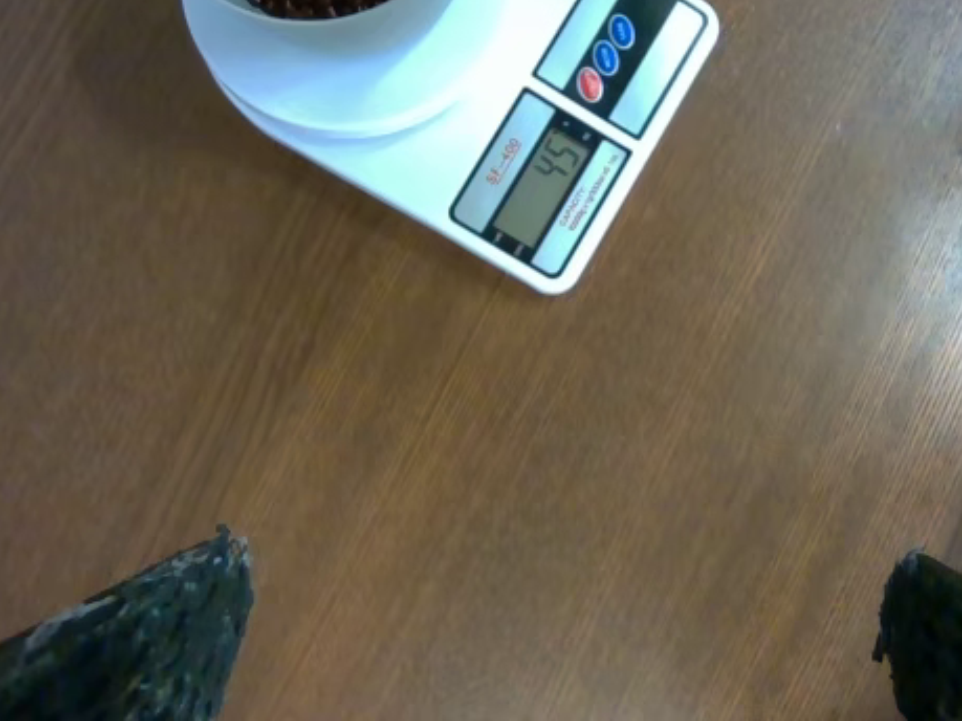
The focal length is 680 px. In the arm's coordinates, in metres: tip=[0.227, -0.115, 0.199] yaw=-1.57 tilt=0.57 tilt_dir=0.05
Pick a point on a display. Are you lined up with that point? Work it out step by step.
Display: at (550, 175)
Going straight down, the gripper lands at: (590, 474)
Error right in the picture ≈ -0.018 m
Error up in the picture ≈ 0.131 m
Picture right, in the arm's axes = (cos(yaw), sin(yaw)) = (cos(-1.57), sin(-1.57)) = (0.001, -1.000)
Picture up, in the arm's axes = (-sin(yaw), cos(yaw)) = (1.000, 0.001)
Move = error right × picture right + error up × picture up = -0.018 × (0.001, -1.000) + 0.131 × (1.000, 0.001) = (0.131, 0.018) m
New position = tip + move = (0.227, -0.115) + (0.131, 0.018) = (0.358, -0.097) m
Length of the move = √(0.131² + 0.018²) = 0.132 m
Lined up (within 0.02 m)? 0.132 ≥ 0.02, so no
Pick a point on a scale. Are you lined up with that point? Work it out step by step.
Scale: at (481, 99)
Going straight down, the gripper lands at: (590, 474)
Error right in the picture ≈ -0.048 m
Error up in the picture ≈ 0.163 m
Picture right, in the arm's axes = (cos(yaw), sin(yaw)) = (cos(-1.57), sin(-1.57)) = (0.001, -1.000)
Picture up, in the arm's axes = (-sin(yaw), cos(yaw)) = (1.000, 0.001)
Move = error right × picture right + error up × picture up = -0.048 × (0.001, -1.000) + 0.163 × (1.000, 0.001) = (0.163, 0.048) m
New position = tip + move = (0.227, -0.115) + (0.163, 0.048) = (0.390, -0.067) m
Length of the move = √(0.163² + 0.048²) = 0.170 m
Lined up (within 0.02 m)? 0.170 ≥ 0.02, so no
